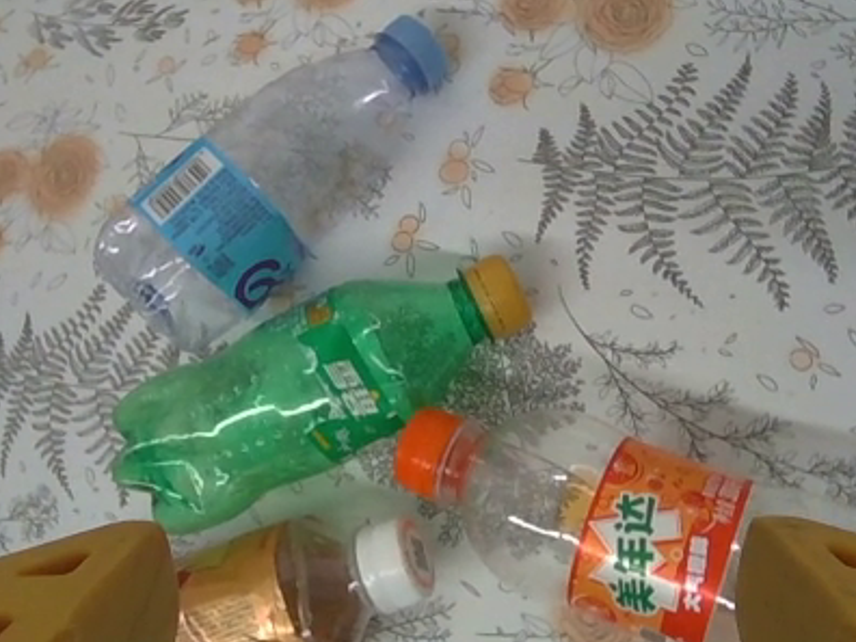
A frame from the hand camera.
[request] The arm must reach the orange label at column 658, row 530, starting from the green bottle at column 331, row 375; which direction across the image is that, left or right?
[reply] Right.
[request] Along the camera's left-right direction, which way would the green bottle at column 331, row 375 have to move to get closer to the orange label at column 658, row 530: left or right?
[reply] Right.
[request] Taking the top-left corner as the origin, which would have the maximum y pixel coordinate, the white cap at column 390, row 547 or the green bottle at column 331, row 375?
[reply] The white cap.
